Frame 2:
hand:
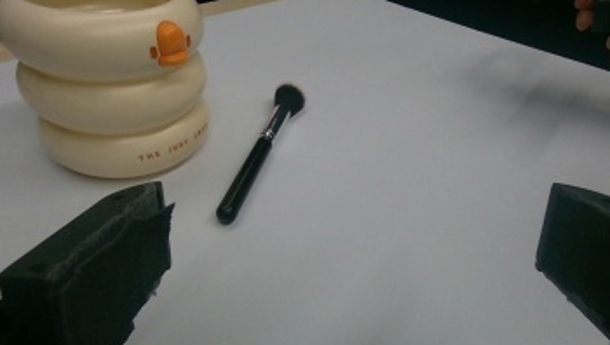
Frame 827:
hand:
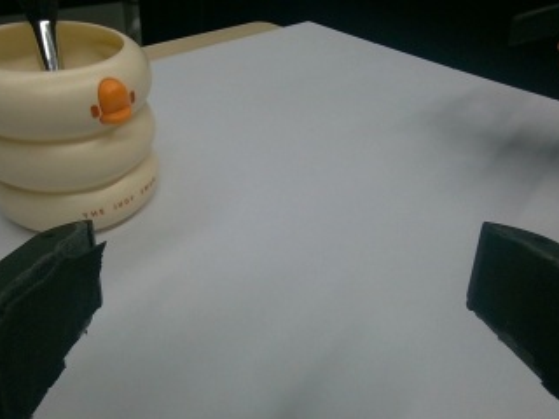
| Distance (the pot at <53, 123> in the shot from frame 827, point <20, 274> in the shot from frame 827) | 14.0 cm |
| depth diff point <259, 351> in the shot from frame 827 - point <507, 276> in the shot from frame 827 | 10.9 cm |
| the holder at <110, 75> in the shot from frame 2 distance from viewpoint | 19.3 cm |
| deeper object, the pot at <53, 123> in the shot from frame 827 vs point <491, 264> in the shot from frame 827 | The pot at <53, 123> in the shot from frame 827 |
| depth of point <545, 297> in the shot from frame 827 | 7.6 cm |
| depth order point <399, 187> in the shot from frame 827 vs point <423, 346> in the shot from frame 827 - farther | Point <399, 187> in the shot from frame 827 |
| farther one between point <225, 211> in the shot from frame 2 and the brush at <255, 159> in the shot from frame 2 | The brush at <255, 159> in the shot from frame 2 |
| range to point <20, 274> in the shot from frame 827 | 5.9 cm |
